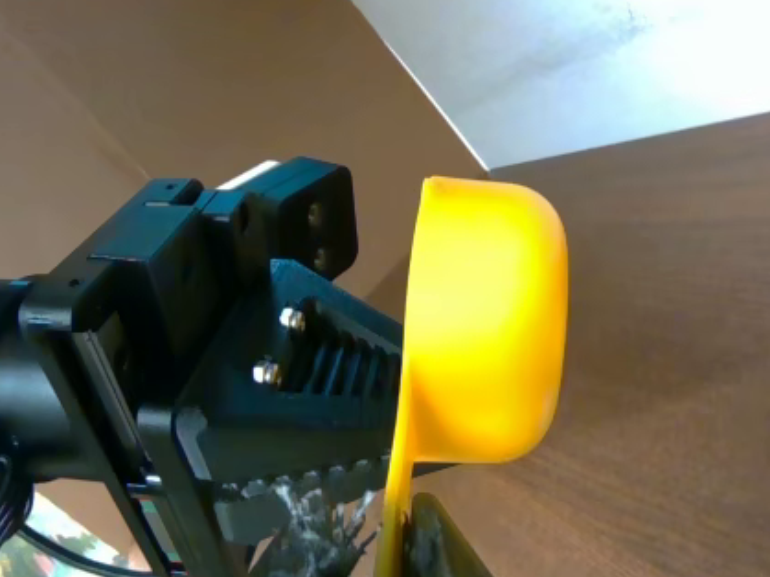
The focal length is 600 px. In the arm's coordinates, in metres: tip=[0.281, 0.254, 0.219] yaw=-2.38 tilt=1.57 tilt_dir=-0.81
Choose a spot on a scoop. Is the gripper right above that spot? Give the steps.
Scoop: pixel (491, 322)
Going straight down, the gripper lands: below the image
Offset right in the image: about 0.031 m
Offset up in the image: about 0.020 m
Image right, in the arm's axes = (cos(yaw), sin(yaw)) = (cos(-2.38), sin(-2.38)) = (-0.724, -0.690)
Image up, in the arm's axes = (-sin(yaw), cos(yaw)) = (0.690, -0.724)
Move = offset right * image right + offset up * image up = 0.031 * (-0.724, -0.690) + 0.020 * (0.690, -0.724) = (-0.009, -0.036) m
Goal = tip + move = (0.281, 0.254) + (-0.009, -0.036) = (0.272, 0.218) m
Distance to move = sqrt((-0.009)^2 + (-0.036)^2) = 0.037 m
Lined up (within 0.02 m)? 0.037 >= 0.02, so no
